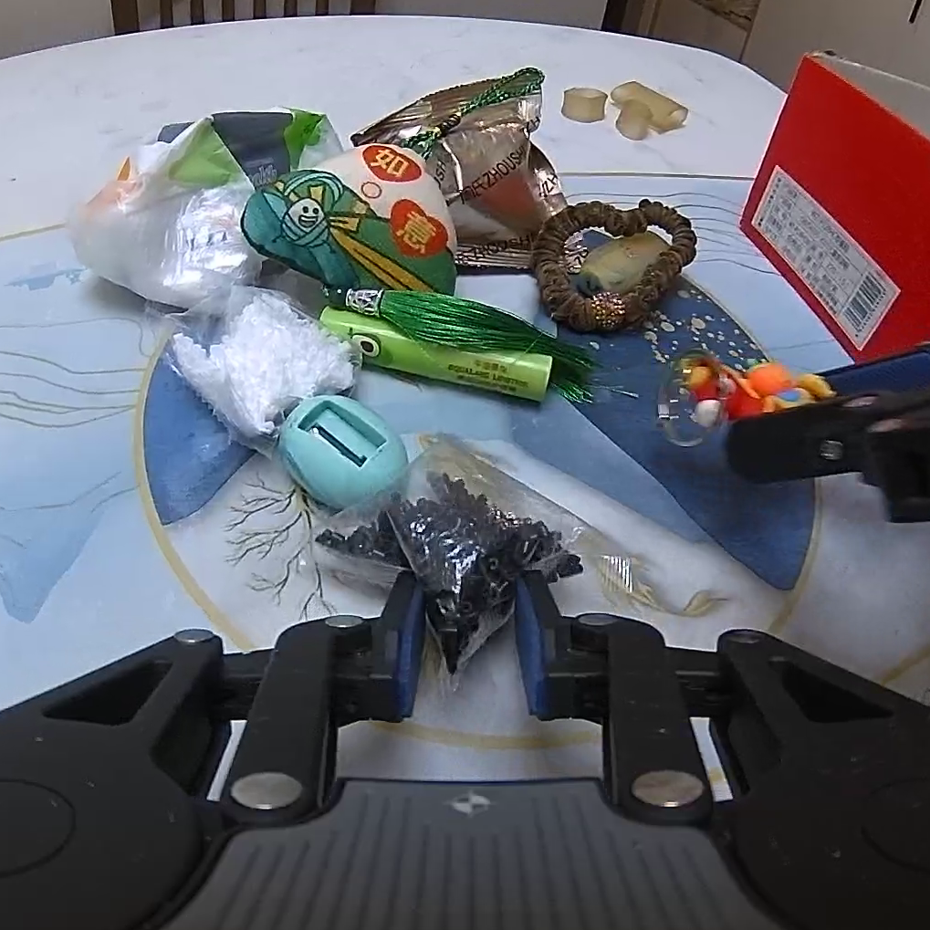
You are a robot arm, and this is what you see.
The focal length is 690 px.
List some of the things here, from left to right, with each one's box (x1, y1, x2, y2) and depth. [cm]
- white plastic bag: [68, 110, 340, 308], 22.3 cm
- teal plastic device: [277, 395, 408, 509], 18.6 cm
- green tube: [320, 308, 552, 402], 22.5 cm
- green tassel: [327, 289, 597, 402], 22.5 cm
- brown foil snack package: [352, 68, 566, 268], 27.0 cm
- brown braided ring: [532, 200, 697, 333], 26.0 cm

